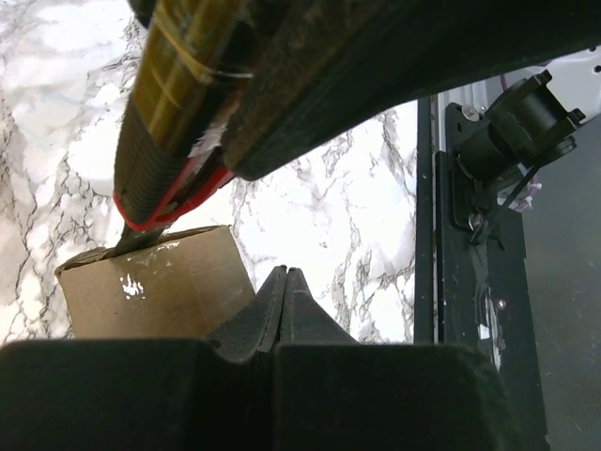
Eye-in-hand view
- Compared with the jaws, is the knife at (178, 122) on the left or the right?
= left
- Let me know the depth of the knife at (178, 122). Report lengths in m. Digits only.
= 0.06
